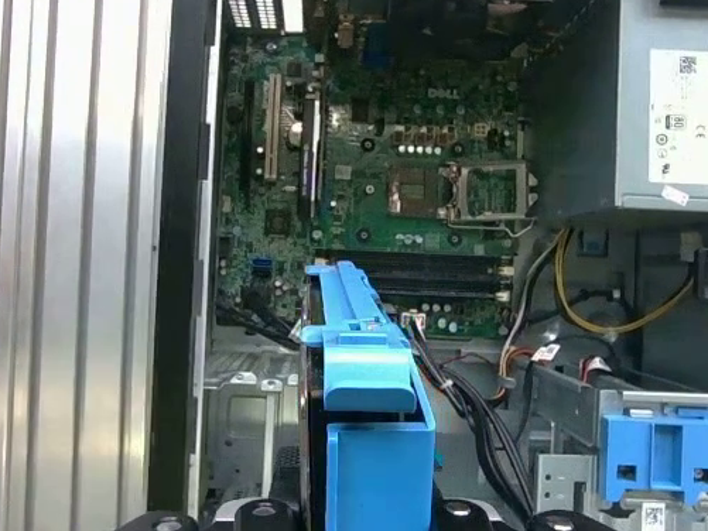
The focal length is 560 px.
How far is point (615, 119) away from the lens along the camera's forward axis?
336 millimetres

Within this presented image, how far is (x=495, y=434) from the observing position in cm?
39.6

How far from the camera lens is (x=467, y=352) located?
47.4 centimetres

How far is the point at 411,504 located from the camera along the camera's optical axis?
0.110 m

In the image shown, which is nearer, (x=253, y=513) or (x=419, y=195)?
(x=253, y=513)

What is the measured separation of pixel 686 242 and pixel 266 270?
306 mm

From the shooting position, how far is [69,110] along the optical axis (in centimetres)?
46.7

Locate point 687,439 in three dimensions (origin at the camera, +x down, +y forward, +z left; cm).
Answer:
(9.6, 32.1, -18.3)

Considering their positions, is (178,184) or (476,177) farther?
(476,177)

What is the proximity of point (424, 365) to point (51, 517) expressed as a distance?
13.55 inches

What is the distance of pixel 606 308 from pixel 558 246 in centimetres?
7.7

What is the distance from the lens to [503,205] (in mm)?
471

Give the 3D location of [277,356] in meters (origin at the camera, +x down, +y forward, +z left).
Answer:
(0.068, 0.418, 0.057)

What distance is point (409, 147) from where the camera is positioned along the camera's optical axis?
0.461 metres

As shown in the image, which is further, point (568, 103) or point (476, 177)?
point (476, 177)

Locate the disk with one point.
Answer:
(368, 449)

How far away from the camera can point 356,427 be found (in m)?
0.109

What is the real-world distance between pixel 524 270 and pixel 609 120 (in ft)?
0.542
